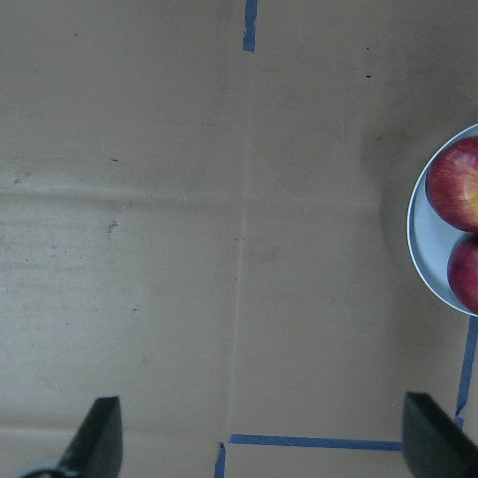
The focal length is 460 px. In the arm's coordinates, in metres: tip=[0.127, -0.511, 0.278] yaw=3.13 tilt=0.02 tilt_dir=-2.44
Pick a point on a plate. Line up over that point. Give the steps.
Plate: at (432, 238)
Spot straight below the gripper: (235, 276)
Error right in the image ≈ 0.180 m
Error up in the image ≈ 0.032 m
Image right, in the arm's axes = (cos(yaw), sin(yaw)) = (cos(3.13), sin(3.13)) = (-1.000, 0.012)
Image up, in the arm's axes = (-sin(yaw), cos(yaw)) = (-0.012, -1.000)
Move = error right · image right + error up · image up = 0.180 · (-1.000, 0.012) + 0.032 · (-0.012, -1.000) = (-0.180, -0.030) m
Target = tip + move = (0.127, -0.511) + (-0.180, -0.030) = (-0.053, -0.541) m
Length of the move = √((-0.180)² + (-0.030)²) = 0.182 m
Already lined up (within 0.02 m)? 0.182 ≥ 0.02, so no
